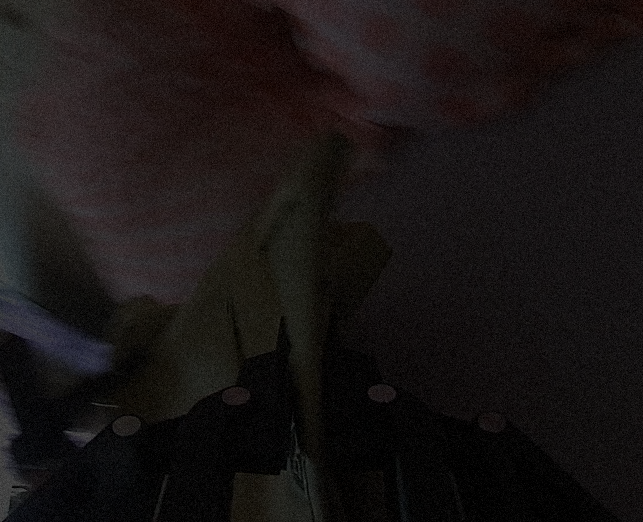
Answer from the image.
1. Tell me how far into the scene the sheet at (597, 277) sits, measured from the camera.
roughly 0.102 metres
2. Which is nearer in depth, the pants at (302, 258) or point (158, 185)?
the pants at (302, 258)
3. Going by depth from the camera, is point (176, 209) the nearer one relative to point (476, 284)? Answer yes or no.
no
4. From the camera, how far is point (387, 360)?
roughly 0.167 metres
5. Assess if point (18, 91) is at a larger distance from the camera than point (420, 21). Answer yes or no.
yes
